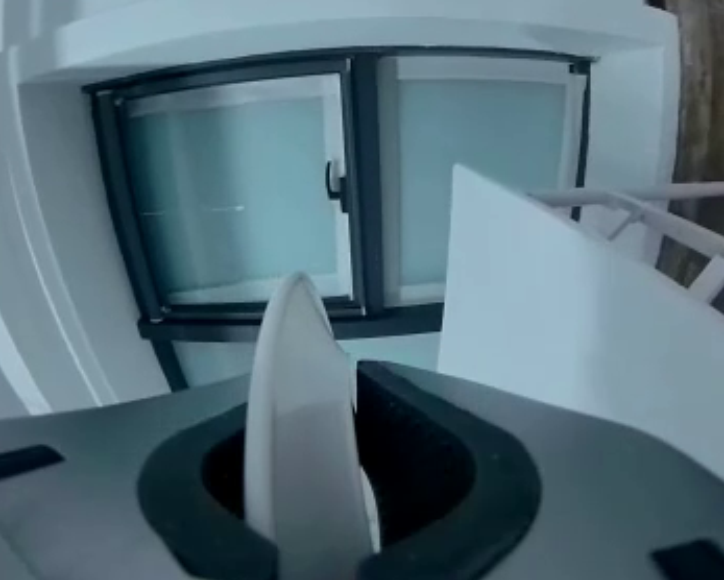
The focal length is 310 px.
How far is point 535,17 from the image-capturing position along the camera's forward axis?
411 mm

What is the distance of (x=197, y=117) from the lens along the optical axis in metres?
0.74

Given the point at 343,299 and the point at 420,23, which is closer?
the point at 420,23

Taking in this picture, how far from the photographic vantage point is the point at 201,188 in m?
0.86

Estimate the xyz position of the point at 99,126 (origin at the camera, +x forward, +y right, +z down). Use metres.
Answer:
(0.678, -0.793, -0.445)

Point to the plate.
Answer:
(301, 414)

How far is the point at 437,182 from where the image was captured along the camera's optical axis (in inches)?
35.09

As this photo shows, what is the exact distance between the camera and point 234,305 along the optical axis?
108.4cm

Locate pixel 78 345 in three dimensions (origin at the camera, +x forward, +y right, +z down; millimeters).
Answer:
(787, -857, 218)

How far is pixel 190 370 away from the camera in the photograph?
1229 mm

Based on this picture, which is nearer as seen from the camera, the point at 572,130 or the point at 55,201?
the point at 55,201

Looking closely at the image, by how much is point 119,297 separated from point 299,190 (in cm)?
74.3

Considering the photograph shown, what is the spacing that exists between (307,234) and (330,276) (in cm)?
16.7

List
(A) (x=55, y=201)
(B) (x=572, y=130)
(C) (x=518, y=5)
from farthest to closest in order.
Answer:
(B) (x=572, y=130) > (A) (x=55, y=201) > (C) (x=518, y=5)

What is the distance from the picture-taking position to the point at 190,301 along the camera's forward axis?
3.542 feet

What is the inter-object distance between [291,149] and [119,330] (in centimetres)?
87.0

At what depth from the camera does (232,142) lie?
0.79 meters

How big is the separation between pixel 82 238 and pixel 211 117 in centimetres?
54.2
